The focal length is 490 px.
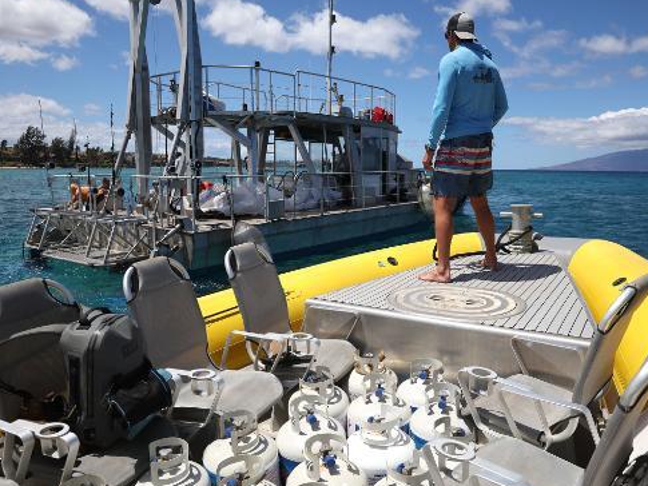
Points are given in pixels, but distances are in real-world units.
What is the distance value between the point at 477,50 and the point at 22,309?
369 cm

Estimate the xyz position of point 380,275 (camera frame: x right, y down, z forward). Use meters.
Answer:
(0.60, 0.34, 5.22)

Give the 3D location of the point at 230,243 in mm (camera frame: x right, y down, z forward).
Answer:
(-2187, 8, 11718)

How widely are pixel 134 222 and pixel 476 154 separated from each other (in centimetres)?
925

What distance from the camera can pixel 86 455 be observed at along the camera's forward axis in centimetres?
225

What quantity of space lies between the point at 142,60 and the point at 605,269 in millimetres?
12858

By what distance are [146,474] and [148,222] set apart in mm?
9892

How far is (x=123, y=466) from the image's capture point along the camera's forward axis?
2137 mm

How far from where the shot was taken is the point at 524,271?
4769mm

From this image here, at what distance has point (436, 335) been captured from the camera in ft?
11.0

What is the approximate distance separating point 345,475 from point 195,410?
1.07m

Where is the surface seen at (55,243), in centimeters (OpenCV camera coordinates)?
(-712, 1, 1340)

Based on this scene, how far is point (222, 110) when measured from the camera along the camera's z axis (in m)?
13.8

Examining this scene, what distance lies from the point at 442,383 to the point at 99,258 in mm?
10505

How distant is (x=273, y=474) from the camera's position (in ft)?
7.33

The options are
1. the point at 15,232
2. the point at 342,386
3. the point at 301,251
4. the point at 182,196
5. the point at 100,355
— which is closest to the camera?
the point at 100,355

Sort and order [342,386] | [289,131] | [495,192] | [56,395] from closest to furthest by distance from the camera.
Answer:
[56,395], [342,386], [289,131], [495,192]

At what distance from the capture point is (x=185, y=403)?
2.74 metres

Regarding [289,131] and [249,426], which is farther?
[289,131]

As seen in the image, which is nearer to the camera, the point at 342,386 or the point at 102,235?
the point at 342,386

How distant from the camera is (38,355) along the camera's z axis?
255 centimetres

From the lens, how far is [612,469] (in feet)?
5.07

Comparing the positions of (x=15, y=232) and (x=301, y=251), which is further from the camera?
(x=15, y=232)
